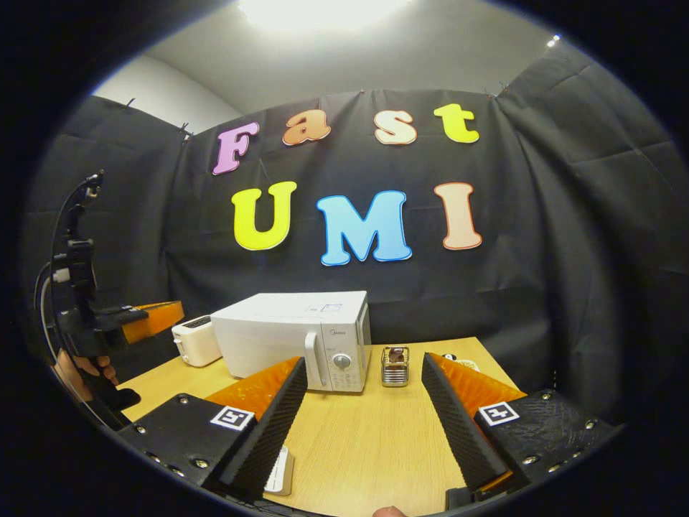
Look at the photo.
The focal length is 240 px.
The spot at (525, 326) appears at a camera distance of sixty-seven centimetres.
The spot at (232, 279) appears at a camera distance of ninety-five centimetres.
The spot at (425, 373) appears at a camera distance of thirteen centimetres.
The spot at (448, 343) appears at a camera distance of seventy-three centimetres.
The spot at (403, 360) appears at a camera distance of fifty-two centimetres.
